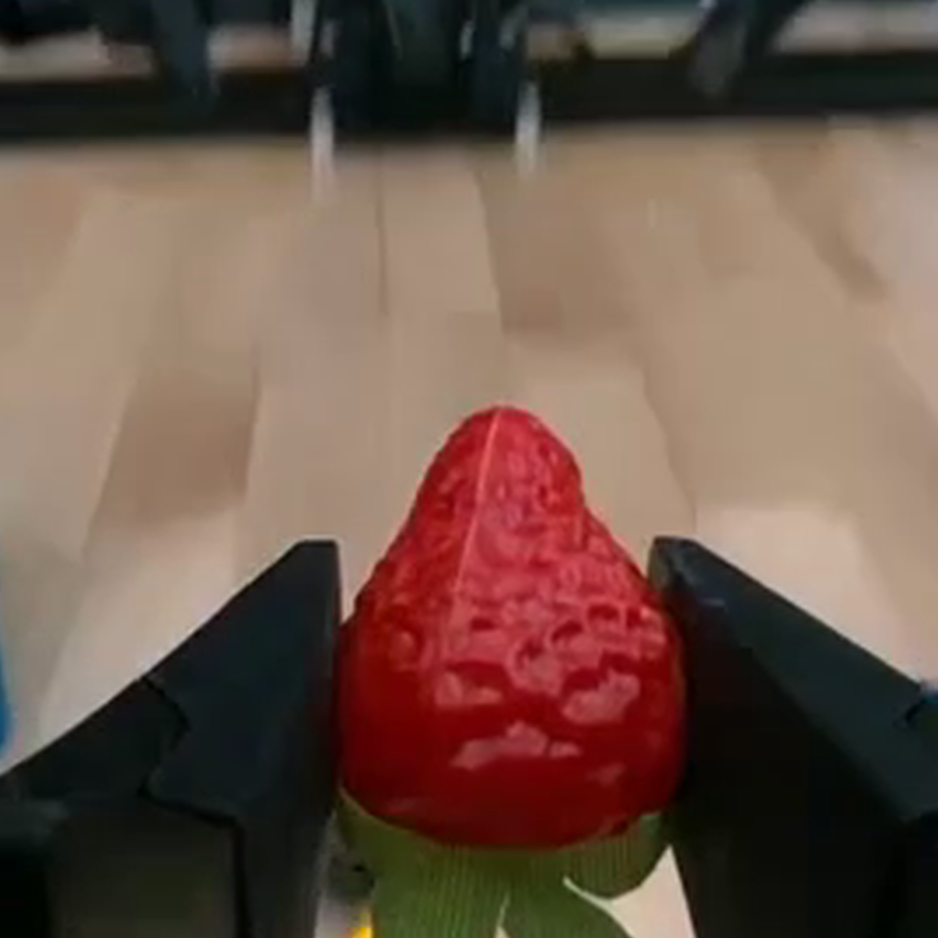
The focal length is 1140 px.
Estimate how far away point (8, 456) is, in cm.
38.6
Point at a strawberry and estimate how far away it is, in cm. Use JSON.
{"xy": [509, 638], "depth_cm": 8.3}
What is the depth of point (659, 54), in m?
0.600
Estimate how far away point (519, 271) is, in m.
0.476
